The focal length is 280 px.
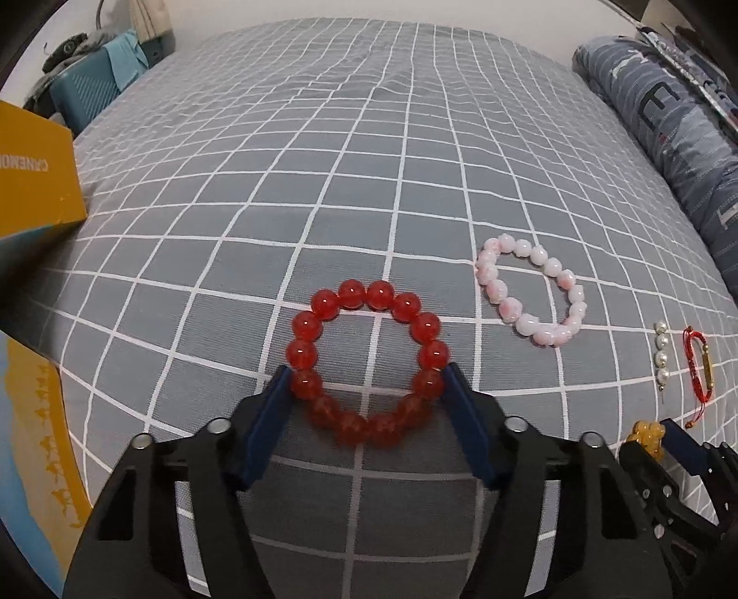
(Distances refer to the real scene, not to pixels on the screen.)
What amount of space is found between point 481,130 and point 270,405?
332 millimetres

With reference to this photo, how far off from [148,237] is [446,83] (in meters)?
0.465

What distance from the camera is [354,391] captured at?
114 mm

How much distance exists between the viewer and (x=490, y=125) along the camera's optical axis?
27.4 cm

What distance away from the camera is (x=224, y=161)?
0.670ft

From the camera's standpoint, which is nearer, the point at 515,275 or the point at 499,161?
the point at 515,275

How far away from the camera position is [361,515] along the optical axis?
0.281 ft

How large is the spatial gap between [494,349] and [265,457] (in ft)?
0.356

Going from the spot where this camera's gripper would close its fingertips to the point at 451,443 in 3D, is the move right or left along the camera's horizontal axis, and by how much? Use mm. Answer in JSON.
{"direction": "right", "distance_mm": 35}

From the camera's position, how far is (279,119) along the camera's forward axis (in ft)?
0.825

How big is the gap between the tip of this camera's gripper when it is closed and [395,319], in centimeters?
3.0

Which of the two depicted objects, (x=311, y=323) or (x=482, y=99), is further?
(x=482, y=99)

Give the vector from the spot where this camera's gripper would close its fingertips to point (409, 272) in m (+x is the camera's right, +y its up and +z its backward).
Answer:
(0.022, 0.051, -0.017)

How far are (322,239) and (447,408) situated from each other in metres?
0.110

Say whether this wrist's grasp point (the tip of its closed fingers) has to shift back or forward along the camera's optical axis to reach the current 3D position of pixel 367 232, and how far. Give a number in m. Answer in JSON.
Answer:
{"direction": "forward", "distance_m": 0.031}

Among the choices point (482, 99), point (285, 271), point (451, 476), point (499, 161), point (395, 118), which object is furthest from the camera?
point (482, 99)

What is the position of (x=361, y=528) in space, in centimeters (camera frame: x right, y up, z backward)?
(-0.2, -8.6, -8.3)

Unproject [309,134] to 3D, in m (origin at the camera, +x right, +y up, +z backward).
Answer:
(-0.053, 0.157, -0.228)

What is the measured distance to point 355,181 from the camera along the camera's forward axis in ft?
0.619

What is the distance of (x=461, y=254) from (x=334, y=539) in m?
0.156

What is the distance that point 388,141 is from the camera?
22.4 cm

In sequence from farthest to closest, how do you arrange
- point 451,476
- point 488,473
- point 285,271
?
point 285,271
point 451,476
point 488,473

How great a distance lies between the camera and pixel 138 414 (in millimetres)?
97

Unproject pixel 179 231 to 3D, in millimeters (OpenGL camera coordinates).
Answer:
(-127, 48, -158)

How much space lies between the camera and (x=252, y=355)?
0.119 metres

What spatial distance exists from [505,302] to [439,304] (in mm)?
35

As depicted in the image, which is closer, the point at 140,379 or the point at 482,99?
the point at 140,379
